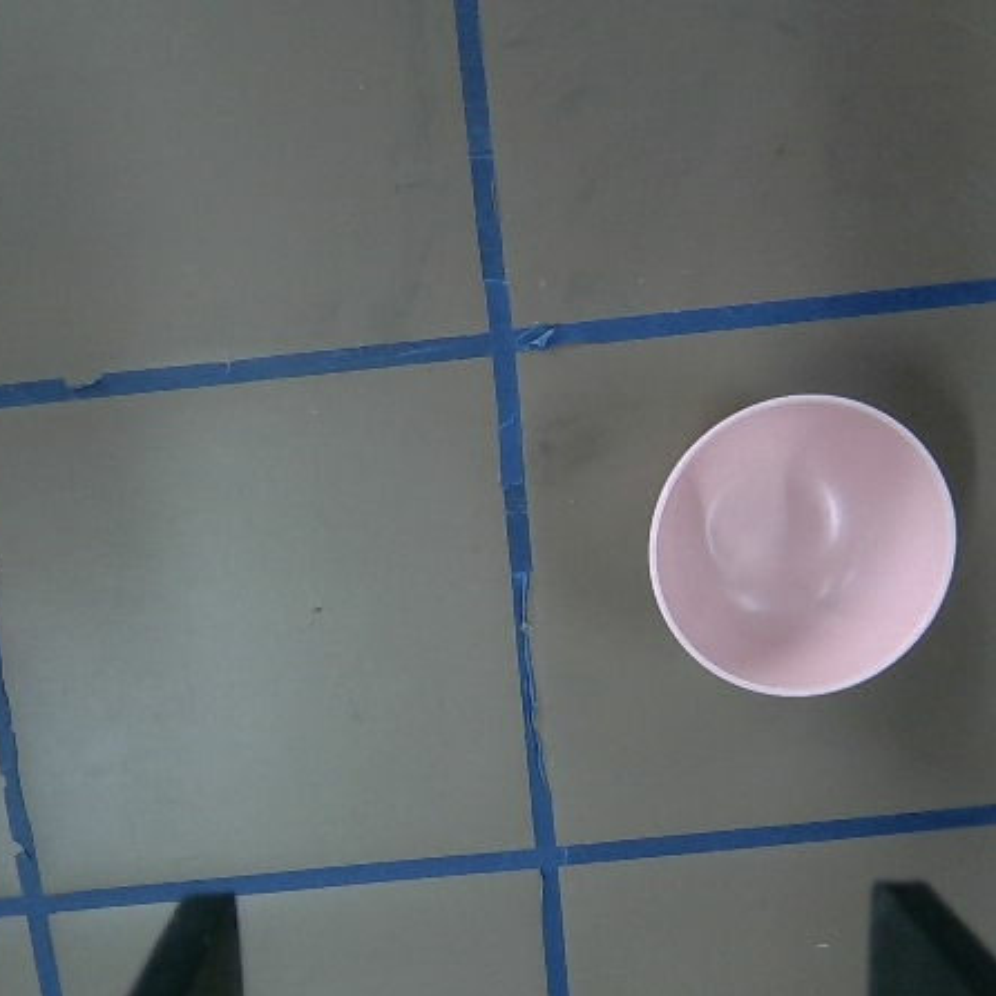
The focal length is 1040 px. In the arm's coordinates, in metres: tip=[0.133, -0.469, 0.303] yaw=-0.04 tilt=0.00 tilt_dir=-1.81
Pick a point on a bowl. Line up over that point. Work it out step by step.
Bowl: pixel (802, 525)
Going straight down, the gripper lands at: (504, 596)
Gap right in the image ≈ 0.129 m
Gap up in the image ≈ 0.028 m
Image right, in the arm's axes = (cos(yaw), sin(yaw)) = (cos(-0.04), sin(-0.04)) = (0.999, -0.040)
Image up, in the arm's axes = (-sin(yaw), cos(yaw)) = (0.040, 0.999)
Move = gap right × image right + gap up × image up = 0.129 × (0.999, -0.040) + 0.028 × (0.040, 0.999) = (0.130, 0.023) m
New position = tip + move = (0.133, -0.469) + (0.130, 0.023) = (0.263, -0.446) m
Distance to move = √(0.130² + 0.023²) = 0.132 m
Lined up to begin with (within 0.02 m)? 0.132 ≥ 0.02, so no
